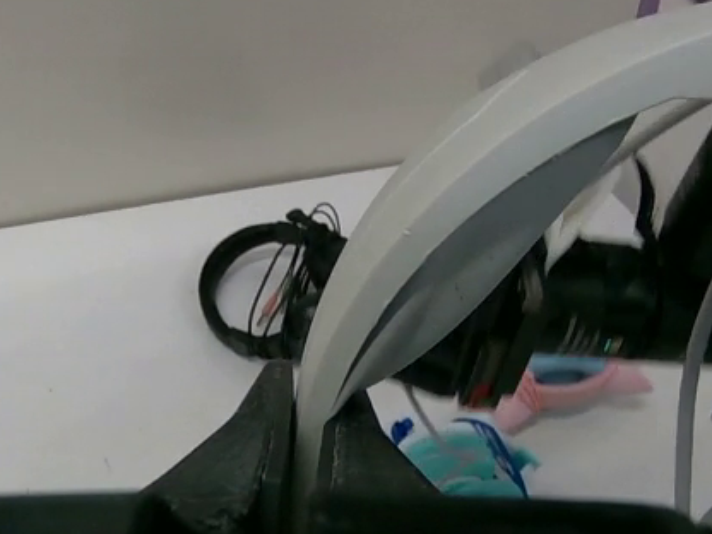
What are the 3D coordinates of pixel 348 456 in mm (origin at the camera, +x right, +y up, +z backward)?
(-1, -25, -89)

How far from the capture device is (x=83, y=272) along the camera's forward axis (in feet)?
2.291

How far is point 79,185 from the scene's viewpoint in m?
0.731

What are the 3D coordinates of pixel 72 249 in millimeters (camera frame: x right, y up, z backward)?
(-305, 19, -718)

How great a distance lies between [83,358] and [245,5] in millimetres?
372

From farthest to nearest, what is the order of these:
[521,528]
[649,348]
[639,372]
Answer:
1. [639,372]
2. [649,348]
3. [521,528]

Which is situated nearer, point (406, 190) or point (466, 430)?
point (406, 190)

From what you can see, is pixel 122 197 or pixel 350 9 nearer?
pixel 350 9

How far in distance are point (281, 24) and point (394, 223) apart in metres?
0.644

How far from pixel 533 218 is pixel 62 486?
53.9cm

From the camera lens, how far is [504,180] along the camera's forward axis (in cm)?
9.6

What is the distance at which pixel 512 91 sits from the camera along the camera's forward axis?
0.336ft

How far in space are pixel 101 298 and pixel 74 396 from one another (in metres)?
0.118

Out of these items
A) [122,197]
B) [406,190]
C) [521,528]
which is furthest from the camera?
[122,197]

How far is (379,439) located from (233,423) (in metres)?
0.024

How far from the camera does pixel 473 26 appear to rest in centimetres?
80.1

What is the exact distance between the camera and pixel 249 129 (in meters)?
0.771

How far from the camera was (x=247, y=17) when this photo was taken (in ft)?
2.204

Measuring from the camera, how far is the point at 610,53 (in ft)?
0.315

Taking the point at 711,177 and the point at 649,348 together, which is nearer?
the point at 711,177

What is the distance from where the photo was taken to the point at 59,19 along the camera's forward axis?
1.962ft

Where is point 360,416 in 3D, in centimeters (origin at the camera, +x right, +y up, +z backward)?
(0.1, -2.4, -10.6)

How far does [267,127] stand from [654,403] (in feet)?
1.714
